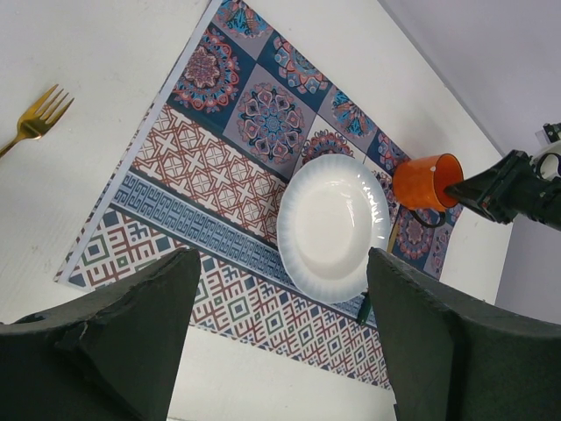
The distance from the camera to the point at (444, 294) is 92mm.
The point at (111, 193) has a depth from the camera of 363mm.
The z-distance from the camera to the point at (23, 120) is 320mm.
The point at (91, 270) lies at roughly 352mm from the camera.
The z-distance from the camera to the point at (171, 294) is 116mm.
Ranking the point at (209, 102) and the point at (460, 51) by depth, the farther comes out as the point at (460, 51).
